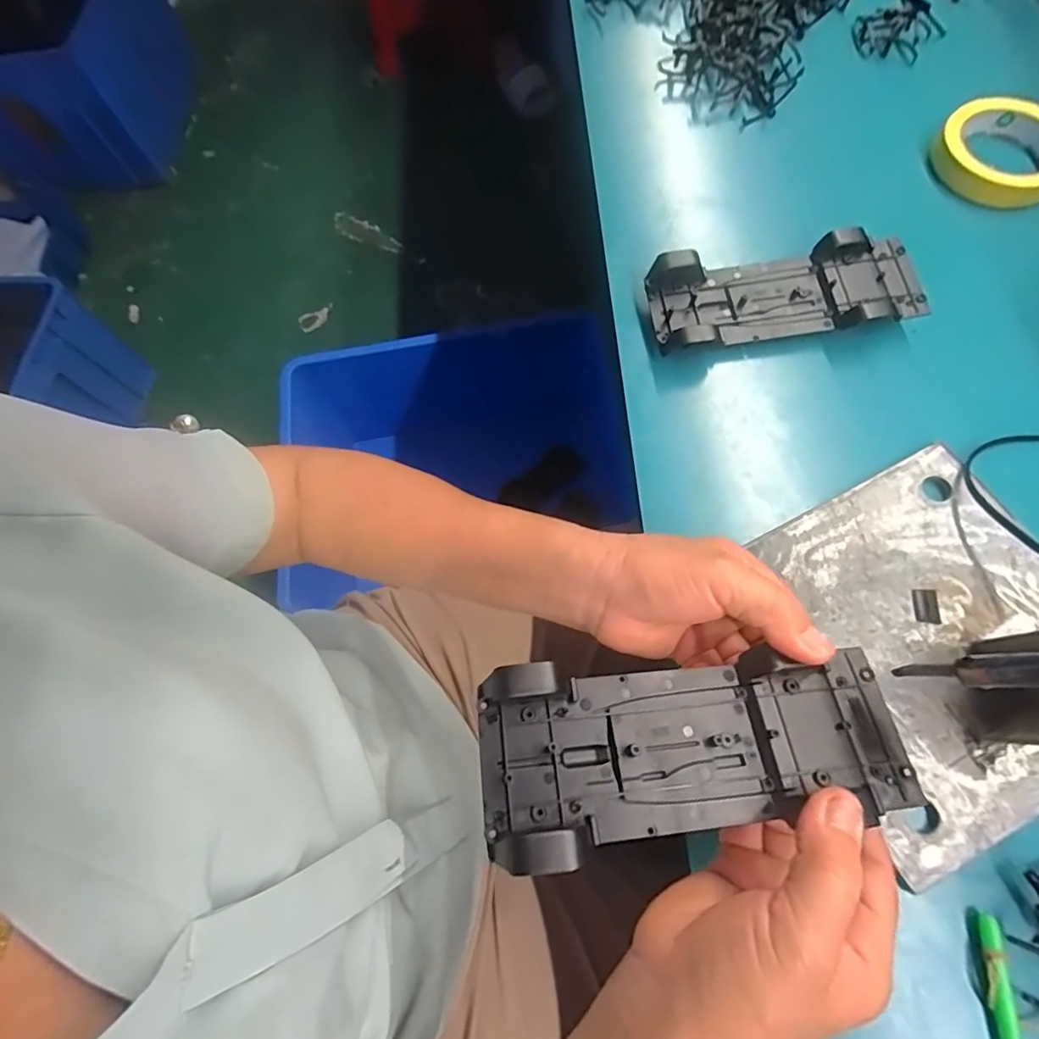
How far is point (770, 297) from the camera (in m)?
0.381
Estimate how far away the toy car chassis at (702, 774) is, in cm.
24.0
